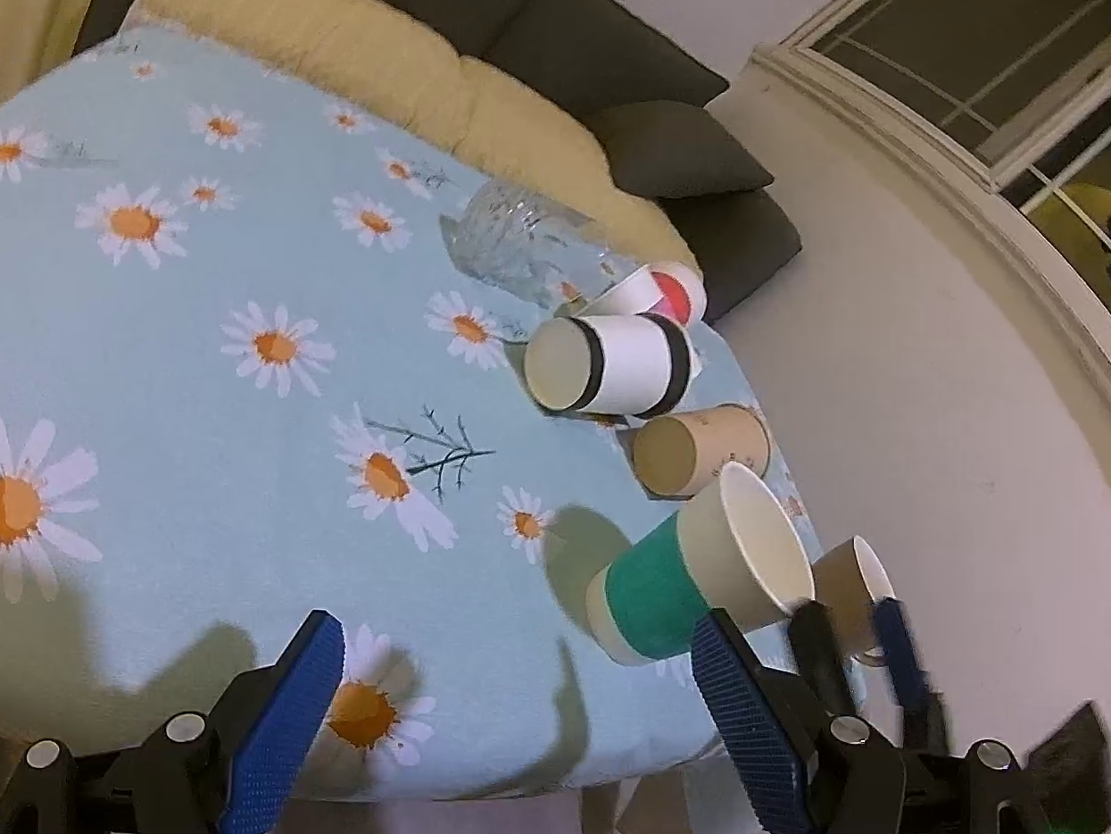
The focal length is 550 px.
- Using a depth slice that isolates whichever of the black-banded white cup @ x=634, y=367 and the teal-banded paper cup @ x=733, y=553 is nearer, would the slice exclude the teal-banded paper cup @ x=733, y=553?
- No.
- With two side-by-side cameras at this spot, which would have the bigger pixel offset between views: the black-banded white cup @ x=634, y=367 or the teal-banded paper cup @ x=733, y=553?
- The teal-banded paper cup.
